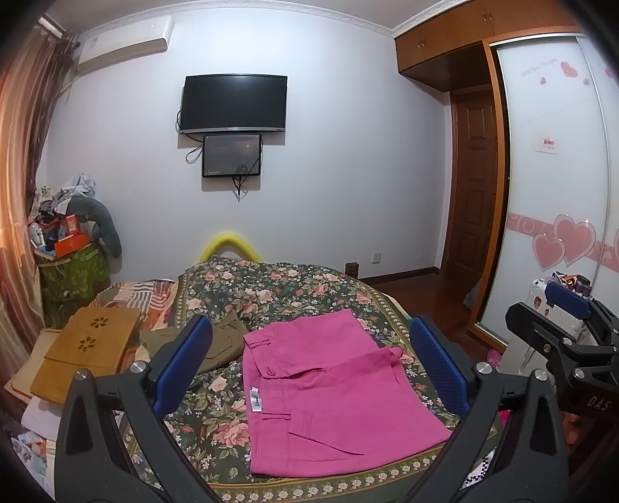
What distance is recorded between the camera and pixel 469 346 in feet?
3.939

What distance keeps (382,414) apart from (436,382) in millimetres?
352

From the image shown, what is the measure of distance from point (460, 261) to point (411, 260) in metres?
0.542

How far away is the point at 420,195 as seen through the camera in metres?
2.130

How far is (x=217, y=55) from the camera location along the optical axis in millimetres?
1212

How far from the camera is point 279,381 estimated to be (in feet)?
1.358

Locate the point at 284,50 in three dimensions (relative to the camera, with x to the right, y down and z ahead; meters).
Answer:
(-0.204, -1.538, 1.342)

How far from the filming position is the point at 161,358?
0.245 ft

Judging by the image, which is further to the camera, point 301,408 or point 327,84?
point 327,84

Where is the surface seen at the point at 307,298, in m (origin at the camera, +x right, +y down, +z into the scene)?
(-0.011, 0.169, 0.815)

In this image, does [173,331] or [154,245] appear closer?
[173,331]

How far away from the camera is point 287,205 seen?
5.687 ft

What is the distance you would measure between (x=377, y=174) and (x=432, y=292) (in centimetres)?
121.5

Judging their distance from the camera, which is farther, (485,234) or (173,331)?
(485,234)

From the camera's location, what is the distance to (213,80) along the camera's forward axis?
1.224 metres

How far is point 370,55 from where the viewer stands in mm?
1546

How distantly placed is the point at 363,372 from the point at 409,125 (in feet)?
7.129

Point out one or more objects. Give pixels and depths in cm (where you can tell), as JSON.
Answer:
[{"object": "olive green garment", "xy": [220, 341], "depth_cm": 60.1}, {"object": "full laundry basket", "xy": [73, 271]}, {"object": "wooden lap tray", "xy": [88, 352]}, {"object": "pink pants", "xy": [328, 390], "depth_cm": 40.8}, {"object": "floral bedspread", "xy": [279, 286], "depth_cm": 87.8}]
